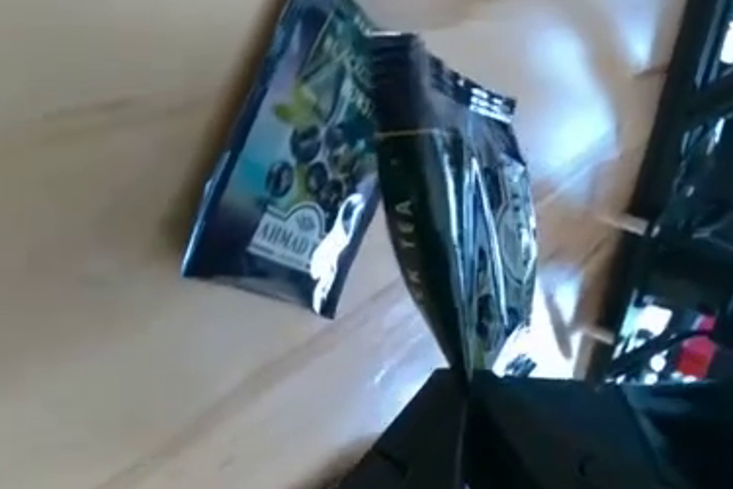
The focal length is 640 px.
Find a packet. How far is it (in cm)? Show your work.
Location: (290, 202)
Opposite edges: (254, 291), (362, 12)
Apparent size = √((362 - 254)² + (291 - 12)²) = 299 px
Physical size ≈ 7.0 cm
Distance from the camera = focal length · physical size / apparent size = 640 · 7.0 / 299 = 15.0 cm
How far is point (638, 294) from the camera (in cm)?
52.7
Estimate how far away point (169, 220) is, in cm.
12.7
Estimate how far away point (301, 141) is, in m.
0.145
